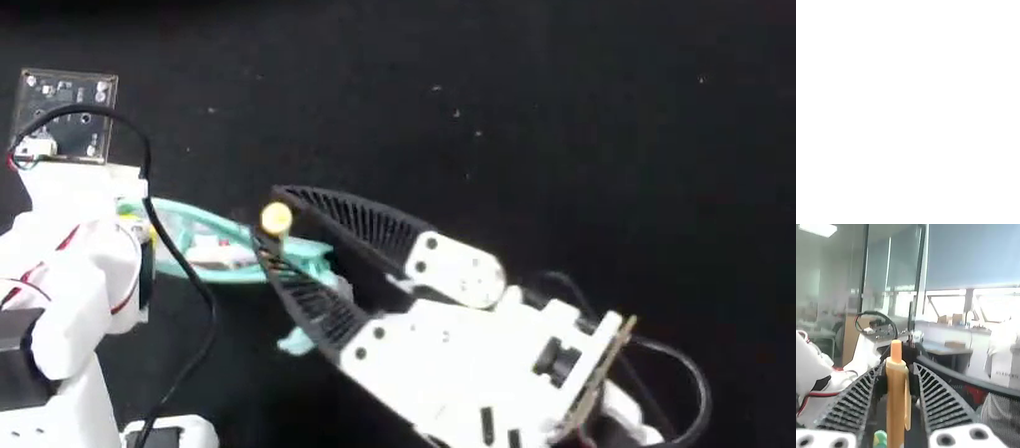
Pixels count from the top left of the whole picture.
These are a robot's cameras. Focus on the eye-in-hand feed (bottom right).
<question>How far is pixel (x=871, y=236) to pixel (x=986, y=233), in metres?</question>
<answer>~1.416 metres.</answer>
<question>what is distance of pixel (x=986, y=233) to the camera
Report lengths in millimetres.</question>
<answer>~2239 millimetres.</answer>
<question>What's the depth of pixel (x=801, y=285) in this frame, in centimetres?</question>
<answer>~238.9 centimetres.</answer>
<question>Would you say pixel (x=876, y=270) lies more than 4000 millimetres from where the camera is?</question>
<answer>No.</answer>
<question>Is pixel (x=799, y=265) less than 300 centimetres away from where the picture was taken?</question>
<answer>Yes.</answer>
